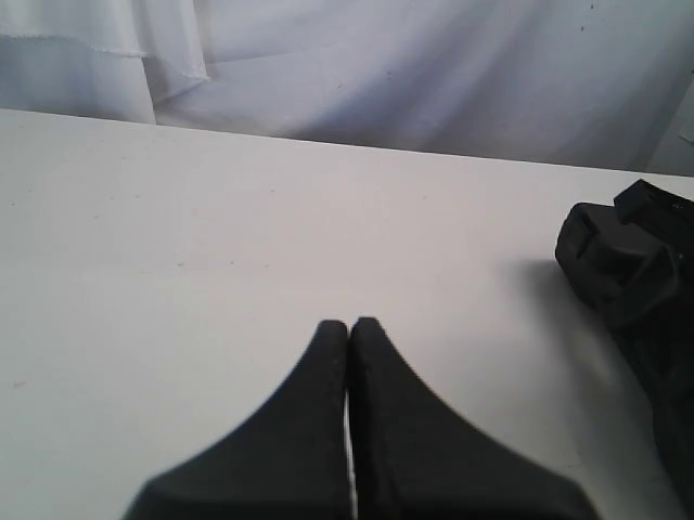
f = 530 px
I'd like the distance from the camera to pixel (38, 313). In cm, please. Leave out the unit. -> 38.9
Which of pixel (132, 471) and pixel (38, 198) is the camera farther from? -> pixel (38, 198)
How far back from the lens is pixel (364, 87) (cm)? Leave out the unit. -> 82.8
In terms of depth, which comes first from the camera: pixel (434, 159) or pixel (408, 317)? -> pixel (408, 317)
Along the viewing direction, how far away is pixel (333, 502) (cm)? Leave out the unit. -> 5.1
Quick check: how far is pixel (364, 87) from pixel (38, 313) (cm)? Leave out the unit. -> 58.2
